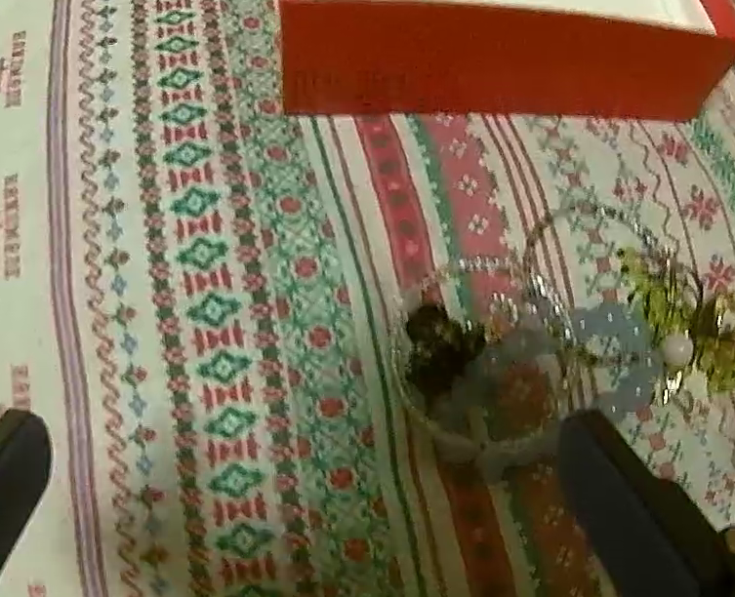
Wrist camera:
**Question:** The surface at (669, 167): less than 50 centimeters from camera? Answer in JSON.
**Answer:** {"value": true}

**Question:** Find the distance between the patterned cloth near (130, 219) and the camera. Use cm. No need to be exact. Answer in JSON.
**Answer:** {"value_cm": 19}

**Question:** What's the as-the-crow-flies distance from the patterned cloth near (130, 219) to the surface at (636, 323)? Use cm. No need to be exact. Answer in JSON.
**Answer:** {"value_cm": 18}

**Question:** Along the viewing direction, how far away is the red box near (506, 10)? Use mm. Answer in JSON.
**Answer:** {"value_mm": 166}

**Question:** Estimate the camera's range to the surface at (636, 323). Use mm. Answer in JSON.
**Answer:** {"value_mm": 199}

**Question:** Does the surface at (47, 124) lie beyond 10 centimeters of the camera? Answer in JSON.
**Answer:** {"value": true}

